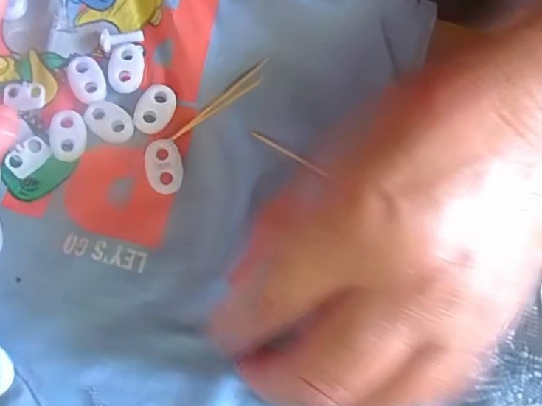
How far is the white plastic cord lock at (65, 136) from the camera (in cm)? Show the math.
Endpoints: (67, 110), (67, 162)
Real size ≈ 2.2 cm
Size in the image = 162 − 110 = 52 px
Focal length ≈ 510 px
Distance = focal length × real size ÷ size in the image = 510 × 2.2 ÷ 52 = 21.6 cm
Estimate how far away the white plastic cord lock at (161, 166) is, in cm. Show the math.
Endpoints: (165, 138), (165, 194)
Real size ≈ 2.3 cm
Size in the image = 194 − 138 = 56 px
Distance = focal length × real size ÷ size in the image = 510 × 2.3 ÷ 56 = 20.9 cm
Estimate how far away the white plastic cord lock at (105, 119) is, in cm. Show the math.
Endpoints: (84, 120), (132, 120)
Real size ≈ 2.0 cm
Size in the image = 132 − 84 = 48 px
Distance = focal length × real size ÷ size in the image = 510 × 2.0 ÷ 48 = 21.2 cm
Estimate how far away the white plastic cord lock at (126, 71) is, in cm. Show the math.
Endpoints: (126, 43), (126, 93)
Real size ≈ 2.2 cm
Size in the image = 93 − 43 = 50 px
Distance = focal length × real size ÷ size in the image = 510 × 2.2 ÷ 50 = 22.4 cm
